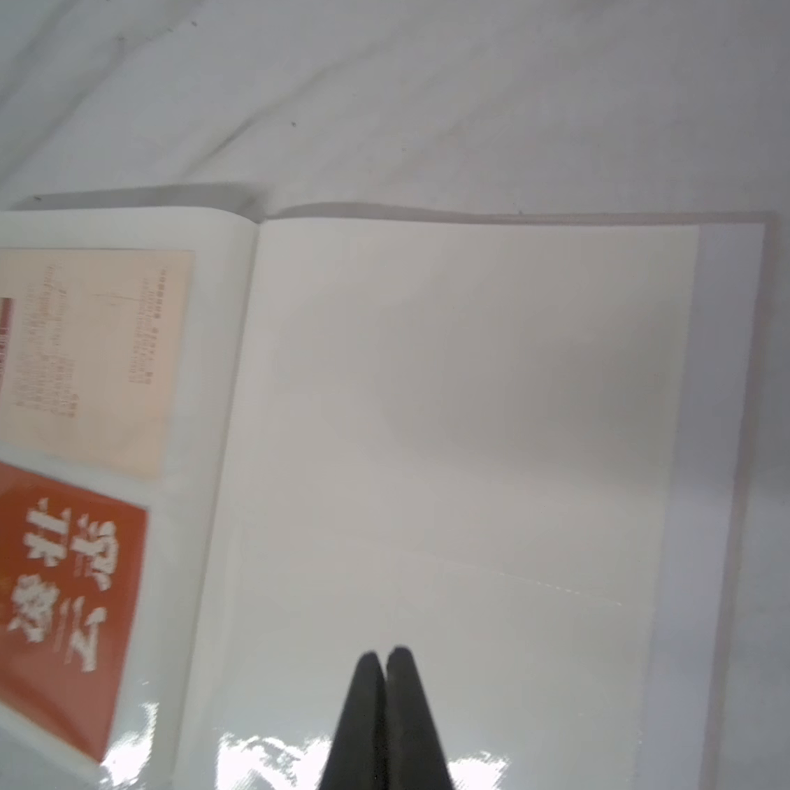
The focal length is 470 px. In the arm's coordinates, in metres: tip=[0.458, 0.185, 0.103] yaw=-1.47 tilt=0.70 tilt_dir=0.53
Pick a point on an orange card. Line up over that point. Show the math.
Orange card: at (31, 605)
Where the gripper would land: (458, 597)
Error right in the picture ≈ -0.193 m
Error up in the picture ≈ -0.015 m
Picture right, in the arm's axes = (cos(yaw), sin(yaw)) = (cos(-1.47), sin(-1.47)) = (0.101, -0.995)
Picture up, in the arm's axes = (-sin(yaw), cos(yaw)) = (0.995, 0.101)
Move = error right * picture right + error up * picture up = -0.193 * (0.101, -0.995) + (-0.015) * (0.995, 0.101) = (-0.034, 0.191) m
New position = tip + move = (0.458, 0.185) + (-0.034, 0.191) = (0.424, 0.376) m
Length of the move = sqrt((-0.034)^2 + 0.191^2) = 0.194 m
Lined up to begin with (within 0.02 m)? 0.194 >= 0.02, so no
